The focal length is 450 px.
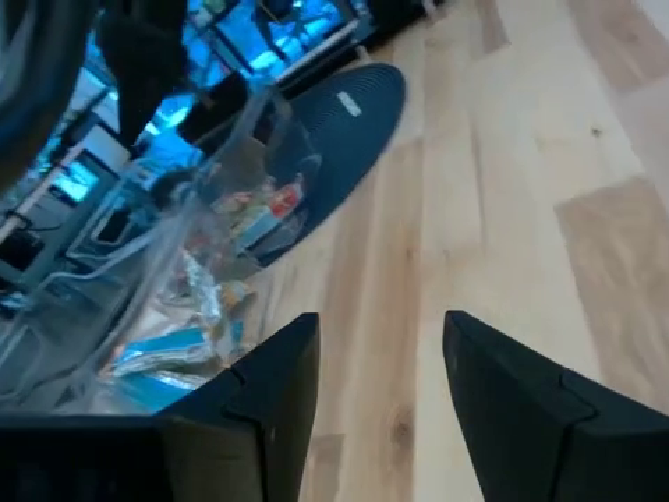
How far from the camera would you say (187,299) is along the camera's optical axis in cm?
38.8

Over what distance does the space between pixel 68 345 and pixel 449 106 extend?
0.469 meters

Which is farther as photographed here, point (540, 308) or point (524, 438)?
point (540, 308)

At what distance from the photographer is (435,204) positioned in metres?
0.326

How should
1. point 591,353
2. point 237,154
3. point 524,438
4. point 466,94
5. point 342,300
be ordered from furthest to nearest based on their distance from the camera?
point 466,94 > point 237,154 > point 342,300 > point 591,353 > point 524,438

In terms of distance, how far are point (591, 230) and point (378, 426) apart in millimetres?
150

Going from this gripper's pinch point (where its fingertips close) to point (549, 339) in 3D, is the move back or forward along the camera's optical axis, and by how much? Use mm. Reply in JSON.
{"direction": "forward", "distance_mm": 98}

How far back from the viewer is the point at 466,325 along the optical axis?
0.095m

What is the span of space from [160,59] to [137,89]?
0.121ft

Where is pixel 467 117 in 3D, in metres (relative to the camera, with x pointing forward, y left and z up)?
(0.374, -0.111, 0.111)

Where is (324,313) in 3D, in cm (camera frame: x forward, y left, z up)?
(32.4, 0.7, -4.4)

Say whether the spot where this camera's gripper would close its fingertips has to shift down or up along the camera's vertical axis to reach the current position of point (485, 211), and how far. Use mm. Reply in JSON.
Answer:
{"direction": "up", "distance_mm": 46}

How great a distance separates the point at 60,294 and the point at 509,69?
0.493 metres

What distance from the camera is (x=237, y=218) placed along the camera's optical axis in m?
0.422

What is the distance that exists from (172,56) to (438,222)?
0.235 m

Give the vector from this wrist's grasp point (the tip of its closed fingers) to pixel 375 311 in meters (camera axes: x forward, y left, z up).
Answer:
(0.183, -0.015, -0.019)

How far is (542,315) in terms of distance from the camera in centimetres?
21.7

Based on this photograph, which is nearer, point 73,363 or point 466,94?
point 466,94

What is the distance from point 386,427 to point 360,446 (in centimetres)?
1.8

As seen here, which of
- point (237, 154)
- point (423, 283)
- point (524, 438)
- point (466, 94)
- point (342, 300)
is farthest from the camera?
point (466, 94)

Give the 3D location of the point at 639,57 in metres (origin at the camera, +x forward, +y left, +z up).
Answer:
(0.291, -0.200, 0.127)

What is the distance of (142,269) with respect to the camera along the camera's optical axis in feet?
1.488

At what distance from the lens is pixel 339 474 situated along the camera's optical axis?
23.0 centimetres

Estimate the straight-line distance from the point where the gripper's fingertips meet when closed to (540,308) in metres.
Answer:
0.143

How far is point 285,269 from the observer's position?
39.7 cm

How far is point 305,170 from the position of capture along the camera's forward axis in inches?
18.26

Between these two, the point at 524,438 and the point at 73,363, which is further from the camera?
the point at 73,363
